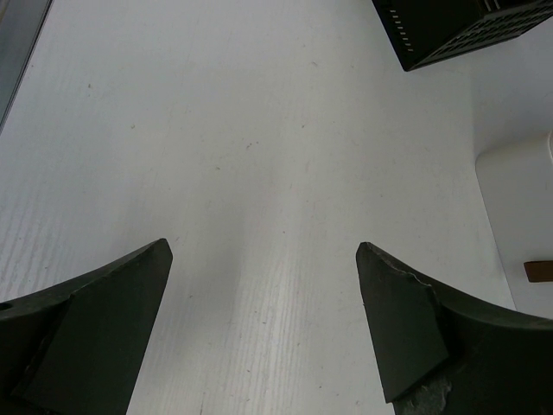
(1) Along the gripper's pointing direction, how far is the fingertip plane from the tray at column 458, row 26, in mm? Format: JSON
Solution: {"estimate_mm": 253}
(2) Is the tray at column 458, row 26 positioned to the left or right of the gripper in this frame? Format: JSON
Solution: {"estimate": "right"}
